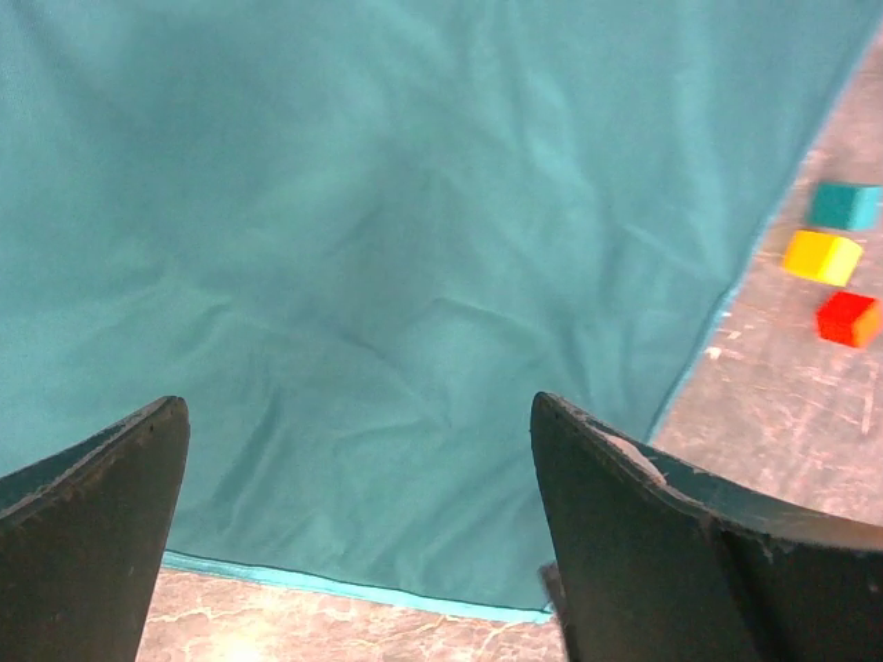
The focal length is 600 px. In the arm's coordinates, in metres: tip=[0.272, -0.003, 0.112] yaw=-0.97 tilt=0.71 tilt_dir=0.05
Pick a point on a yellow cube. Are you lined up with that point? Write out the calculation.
Yellow cube: pixel (824, 255)
Where the gripper would land if lowered vertically: (253, 312)
Offset right in the image: about 0.341 m
Offset up in the image: about 0.001 m
Image right, in the arm's axes = (cos(yaw), sin(yaw)) = (cos(-0.97), sin(-0.97)) = (0.565, -0.825)
Image up, in the arm's axes = (-sin(yaw), cos(yaw)) = (0.825, 0.565)
Move = offset right * image right + offset up * image up = 0.341 * (0.565, -0.825) + 0.001 * (0.825, 0.565) = (0.193, -0.281) m
New position = tip + move = (0.272, -0.003) + (0.193, -0.281) = (0.465, -0.284) m
Length of the move = sqrt(0.193^2 + (-0.281)^2) = 0.341 m
Lined up (within 0.02 m)? 0.341 >= 0.02, so no
